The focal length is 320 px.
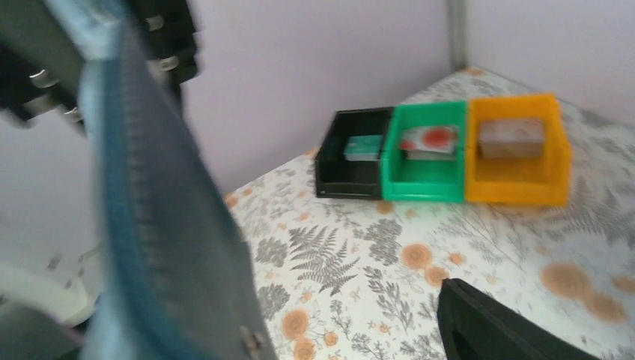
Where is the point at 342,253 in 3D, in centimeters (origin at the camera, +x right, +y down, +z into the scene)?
(3.7, 11.0, 50.1)

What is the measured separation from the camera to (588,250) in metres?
0.388

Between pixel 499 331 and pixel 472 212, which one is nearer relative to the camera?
pixel 499 331

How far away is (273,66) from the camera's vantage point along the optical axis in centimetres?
62.6

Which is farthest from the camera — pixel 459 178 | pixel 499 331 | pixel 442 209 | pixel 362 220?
pixel 362 220

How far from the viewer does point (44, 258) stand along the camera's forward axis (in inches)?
13.85

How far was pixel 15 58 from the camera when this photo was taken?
142 millimetres

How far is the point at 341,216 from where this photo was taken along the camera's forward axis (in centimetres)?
55.5

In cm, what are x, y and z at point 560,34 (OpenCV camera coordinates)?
(39.2, -24.0, 51.6)

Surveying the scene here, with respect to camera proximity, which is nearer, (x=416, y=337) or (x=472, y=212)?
(x=416, y=337)

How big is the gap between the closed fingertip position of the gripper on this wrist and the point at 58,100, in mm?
153

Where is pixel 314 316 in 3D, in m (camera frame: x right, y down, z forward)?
(-0.007, 0.186, 0.445)

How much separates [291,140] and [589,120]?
0.551 metres

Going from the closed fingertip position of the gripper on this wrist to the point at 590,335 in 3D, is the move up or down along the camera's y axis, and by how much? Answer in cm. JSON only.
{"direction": "down", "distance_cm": 12.5}

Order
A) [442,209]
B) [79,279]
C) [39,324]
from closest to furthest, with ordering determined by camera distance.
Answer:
[79,279]
[442,209]
[39,324]

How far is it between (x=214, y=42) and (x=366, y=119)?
309 mm

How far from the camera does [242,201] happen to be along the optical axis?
26.46 inches

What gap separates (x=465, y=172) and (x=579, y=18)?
0.973 feet

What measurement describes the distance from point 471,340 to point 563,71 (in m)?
0.636

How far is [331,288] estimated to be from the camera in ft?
1.532

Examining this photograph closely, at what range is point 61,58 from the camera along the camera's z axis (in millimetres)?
111

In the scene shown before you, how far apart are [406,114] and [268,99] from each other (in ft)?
0.917

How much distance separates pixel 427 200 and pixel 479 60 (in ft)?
1.385

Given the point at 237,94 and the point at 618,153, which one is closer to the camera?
the point at 618,153

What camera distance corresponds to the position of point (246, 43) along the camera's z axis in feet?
1.916

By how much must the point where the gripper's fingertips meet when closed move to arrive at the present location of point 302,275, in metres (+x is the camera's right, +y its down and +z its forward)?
(-0.028, 0.109, 0.402)

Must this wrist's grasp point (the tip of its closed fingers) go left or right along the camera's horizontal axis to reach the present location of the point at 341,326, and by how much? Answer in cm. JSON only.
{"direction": "right", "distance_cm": 2.7}
